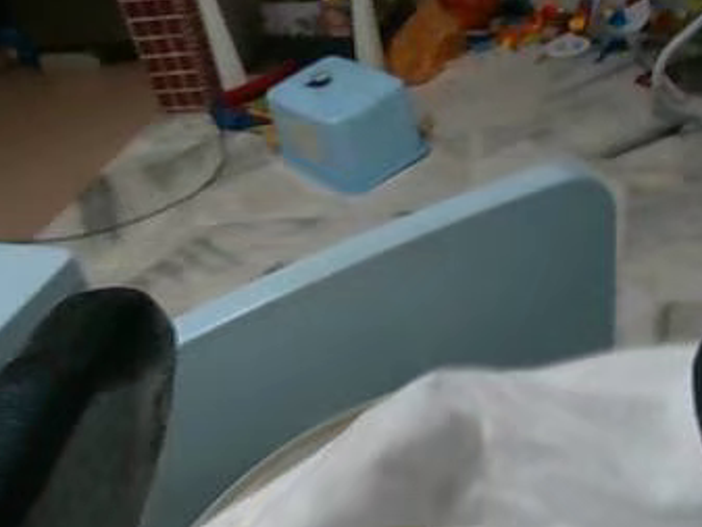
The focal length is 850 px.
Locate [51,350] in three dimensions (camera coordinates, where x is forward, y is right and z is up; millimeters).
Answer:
(81, -29, -8)

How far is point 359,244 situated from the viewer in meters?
0.47

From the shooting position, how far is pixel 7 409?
7.0 cm

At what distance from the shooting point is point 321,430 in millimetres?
455

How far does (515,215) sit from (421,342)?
0.303ft

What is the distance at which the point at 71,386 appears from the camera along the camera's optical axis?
0.248 ft

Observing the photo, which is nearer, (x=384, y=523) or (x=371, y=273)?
(x=384, y=523)

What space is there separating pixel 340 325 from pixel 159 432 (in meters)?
0.37

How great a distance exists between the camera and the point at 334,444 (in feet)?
0.99

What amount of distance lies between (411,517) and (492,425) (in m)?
0.06

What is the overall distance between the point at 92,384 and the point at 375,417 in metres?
0.24

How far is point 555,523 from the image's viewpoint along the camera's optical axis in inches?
11.77

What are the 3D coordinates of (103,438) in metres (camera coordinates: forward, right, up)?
(0.077, -0.022, -0.016)

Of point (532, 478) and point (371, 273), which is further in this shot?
point (371, 273)

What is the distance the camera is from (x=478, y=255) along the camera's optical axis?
48.7 centimetres

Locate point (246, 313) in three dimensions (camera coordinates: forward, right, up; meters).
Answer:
(0.442, -0.054, -0.026)

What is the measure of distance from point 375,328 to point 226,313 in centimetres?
8.5

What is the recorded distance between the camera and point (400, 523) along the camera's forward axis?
28.4cm

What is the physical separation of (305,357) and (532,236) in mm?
152

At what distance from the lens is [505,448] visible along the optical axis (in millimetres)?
321
